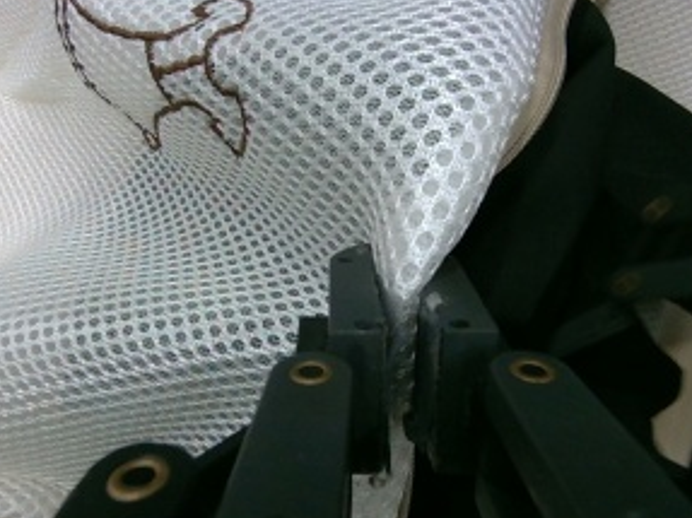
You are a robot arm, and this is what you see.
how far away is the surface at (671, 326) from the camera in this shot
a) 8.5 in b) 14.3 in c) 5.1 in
a
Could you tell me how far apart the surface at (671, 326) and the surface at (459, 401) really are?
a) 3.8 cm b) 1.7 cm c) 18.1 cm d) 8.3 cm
c
